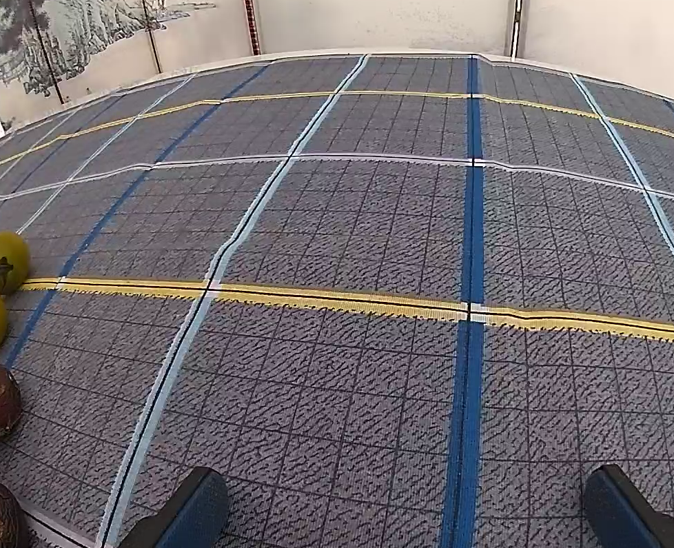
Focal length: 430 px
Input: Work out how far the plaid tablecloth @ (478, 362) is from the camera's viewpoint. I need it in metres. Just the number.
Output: 0.132
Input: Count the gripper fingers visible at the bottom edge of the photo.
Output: Two gripper fingers.
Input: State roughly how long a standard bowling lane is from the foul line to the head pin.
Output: A standard bowling lane is about 18.3 metres (60 feet) from the foul line to the head pin.
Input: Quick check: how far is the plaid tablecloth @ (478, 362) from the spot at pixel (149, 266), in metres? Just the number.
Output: 0.155
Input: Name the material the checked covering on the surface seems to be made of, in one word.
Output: Fabric
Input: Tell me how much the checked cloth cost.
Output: Can't tell from the photo.
